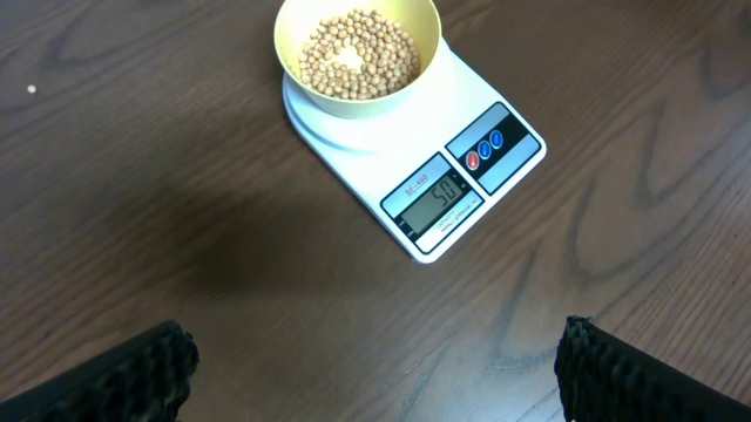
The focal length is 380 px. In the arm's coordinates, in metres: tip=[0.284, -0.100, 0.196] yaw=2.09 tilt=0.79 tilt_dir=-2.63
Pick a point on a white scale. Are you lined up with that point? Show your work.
White scale: pixel (428, 160)
Spot straight below the gripper: (373, 343)
Offset right in the image ≈ 0.042 m
Offset up in the image ≈ 0.141 m
Image right, in the arm's axes = (cos(yaw), sin(yaw)) = (cos(2.09), sin(2.09)) = (-0.496, 0.868)
Image up, in the arm's axes = (-sin(yaw), cos(yaw)) = (-0.868, -0.496)
Move = offset right × image right + offset up × image up = 0.042 × (-0.496, 0.868) + 0.141 × (-0.868, -0.496) = (-0.143, -0.033) m
Target = tip + move = (0.284, -0.100) + (-0.143, -0.033) = (0.141, -0.133) m
Distance to move = √((-0.143)² + (-0.033)²) = 0.147 m
Lined up (within 0.02 m)? 0.147 ≥ 0.02, so no
